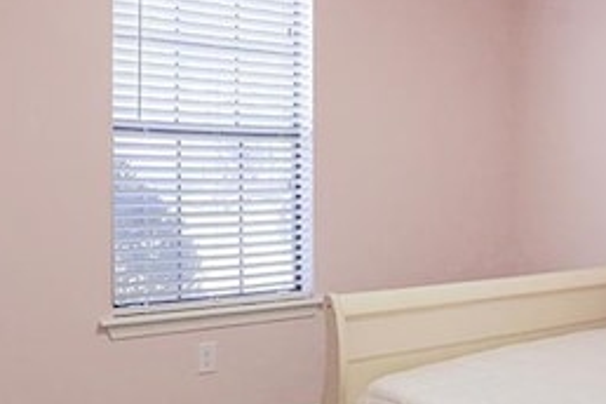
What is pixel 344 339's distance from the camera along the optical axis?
260 centimetres

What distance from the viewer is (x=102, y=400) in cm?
347

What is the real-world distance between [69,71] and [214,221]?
87 cm

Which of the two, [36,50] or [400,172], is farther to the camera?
[400,172]

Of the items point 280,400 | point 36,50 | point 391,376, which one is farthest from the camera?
point 280,400

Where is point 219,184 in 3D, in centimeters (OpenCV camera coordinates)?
(-35, -9, 369)

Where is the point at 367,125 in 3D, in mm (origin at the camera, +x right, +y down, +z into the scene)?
(330, -385, 4026)

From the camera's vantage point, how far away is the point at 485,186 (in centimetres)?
445

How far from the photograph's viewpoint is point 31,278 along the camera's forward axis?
3316 mm

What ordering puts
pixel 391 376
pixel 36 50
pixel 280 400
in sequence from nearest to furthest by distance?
pixel 391 376, pixel 36 50, pixel 280 400

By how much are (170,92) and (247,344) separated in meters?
1.16

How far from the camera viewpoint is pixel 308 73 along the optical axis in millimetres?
3869

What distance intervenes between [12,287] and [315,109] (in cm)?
148

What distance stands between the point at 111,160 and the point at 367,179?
4.08 ft

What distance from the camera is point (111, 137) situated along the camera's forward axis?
11.2 ft

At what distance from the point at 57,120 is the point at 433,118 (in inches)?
73.7

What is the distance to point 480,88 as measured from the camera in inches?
173

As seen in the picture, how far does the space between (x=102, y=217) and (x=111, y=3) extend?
2.84ft

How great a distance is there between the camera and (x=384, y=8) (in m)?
4.05

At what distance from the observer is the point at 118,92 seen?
3.46 meters

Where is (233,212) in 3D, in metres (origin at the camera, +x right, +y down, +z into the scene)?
(-0.29, 0.04, 3.73)

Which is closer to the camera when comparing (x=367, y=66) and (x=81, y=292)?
(x=81, y=292)

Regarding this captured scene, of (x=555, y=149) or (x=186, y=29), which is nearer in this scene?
(x=186, y=29)
